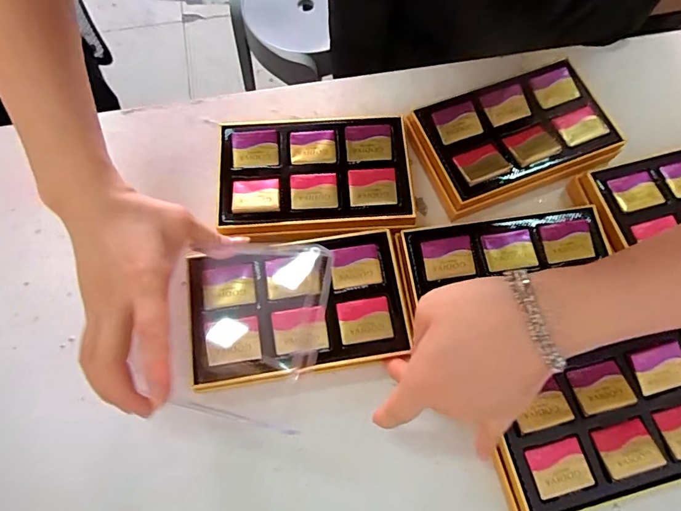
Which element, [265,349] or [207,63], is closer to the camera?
[265,349]

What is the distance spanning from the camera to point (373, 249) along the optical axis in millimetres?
340

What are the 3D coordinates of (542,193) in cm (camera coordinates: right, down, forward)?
(18.8, -5.8, 39.6)

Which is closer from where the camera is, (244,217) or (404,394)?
(404,394)

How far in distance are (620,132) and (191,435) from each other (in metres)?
0.443

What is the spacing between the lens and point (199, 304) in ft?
1.065

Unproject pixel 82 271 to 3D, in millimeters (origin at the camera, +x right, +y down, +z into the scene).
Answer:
(-176, 11, 291)

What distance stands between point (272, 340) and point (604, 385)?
244mm

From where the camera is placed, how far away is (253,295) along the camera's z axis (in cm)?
32.5

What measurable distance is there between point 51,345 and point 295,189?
9.24 inches

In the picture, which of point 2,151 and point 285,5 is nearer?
point 2,151

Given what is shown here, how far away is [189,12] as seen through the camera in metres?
1.453

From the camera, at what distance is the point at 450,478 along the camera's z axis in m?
0.321

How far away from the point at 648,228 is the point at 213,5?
5.130ft

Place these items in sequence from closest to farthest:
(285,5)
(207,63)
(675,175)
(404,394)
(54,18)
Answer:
(404,394) < (54,18) < (675,175) < (285,5) < (207,63)

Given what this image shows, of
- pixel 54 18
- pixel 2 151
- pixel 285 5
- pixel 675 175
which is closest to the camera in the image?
pixel 54 18

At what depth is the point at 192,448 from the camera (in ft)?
1.060

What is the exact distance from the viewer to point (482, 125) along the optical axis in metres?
0.381

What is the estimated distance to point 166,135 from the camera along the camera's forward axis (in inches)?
16.24

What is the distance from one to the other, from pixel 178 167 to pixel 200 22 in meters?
1.304

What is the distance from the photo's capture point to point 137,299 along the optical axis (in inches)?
10.58

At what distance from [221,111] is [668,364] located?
0.430 metres

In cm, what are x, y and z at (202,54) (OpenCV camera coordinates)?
(-46.7, -68.3, 144.8)
